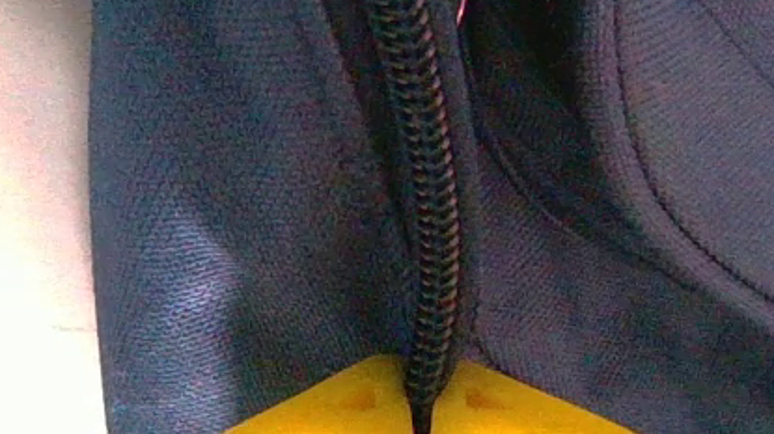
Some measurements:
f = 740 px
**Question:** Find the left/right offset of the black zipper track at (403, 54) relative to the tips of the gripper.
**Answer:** Left: 0.3 cm.

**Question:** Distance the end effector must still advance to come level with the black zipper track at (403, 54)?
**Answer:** About 0.6 cm.

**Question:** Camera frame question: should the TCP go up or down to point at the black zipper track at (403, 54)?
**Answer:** Up.

